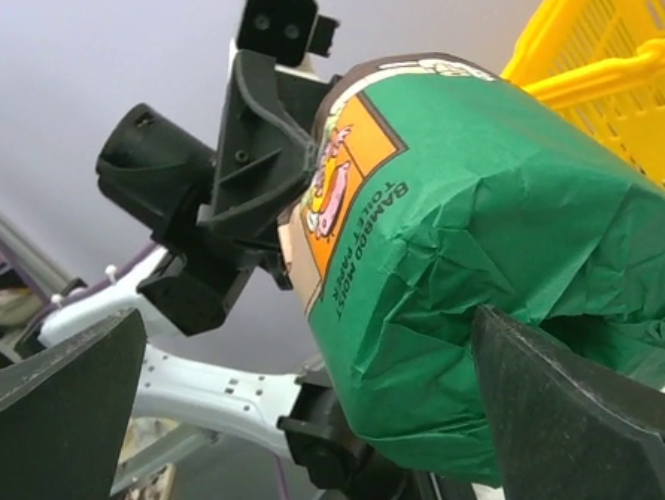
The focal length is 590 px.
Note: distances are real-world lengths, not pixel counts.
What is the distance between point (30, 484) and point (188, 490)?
2.619 ft

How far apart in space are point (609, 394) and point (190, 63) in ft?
2.169

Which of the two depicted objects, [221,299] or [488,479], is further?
[221,299]

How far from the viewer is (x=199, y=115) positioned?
69.8 centimetres

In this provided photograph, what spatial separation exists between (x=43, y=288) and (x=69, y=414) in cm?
72.0

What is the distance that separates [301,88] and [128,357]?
0.714 ft

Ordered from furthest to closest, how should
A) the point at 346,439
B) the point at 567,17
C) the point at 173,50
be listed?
1. the point at 173,50
2. the point at 567,17
3. the point at 346,439

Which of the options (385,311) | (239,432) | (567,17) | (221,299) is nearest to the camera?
(385,311)

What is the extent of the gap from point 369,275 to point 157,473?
0.853 m

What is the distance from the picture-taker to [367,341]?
0.476 feet

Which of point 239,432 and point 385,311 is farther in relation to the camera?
point 239,432

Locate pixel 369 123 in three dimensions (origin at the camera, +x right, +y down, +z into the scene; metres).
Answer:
(0.011, -0.038, 0.176)

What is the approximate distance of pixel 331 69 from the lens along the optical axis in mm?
693

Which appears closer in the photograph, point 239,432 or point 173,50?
point 239,432

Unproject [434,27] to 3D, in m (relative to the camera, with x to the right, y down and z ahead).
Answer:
(0.119, -0.260, 0.683)

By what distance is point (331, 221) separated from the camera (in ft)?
0.561

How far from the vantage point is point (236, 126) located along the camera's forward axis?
0.294 metres

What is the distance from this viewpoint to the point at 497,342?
0.129m

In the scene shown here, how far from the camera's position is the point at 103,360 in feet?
0.403

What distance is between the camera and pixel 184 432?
910mm

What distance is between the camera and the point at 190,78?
67.8cm

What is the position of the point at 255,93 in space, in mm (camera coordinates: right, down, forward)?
(-38, -77, 287)

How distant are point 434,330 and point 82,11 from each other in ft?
2.104
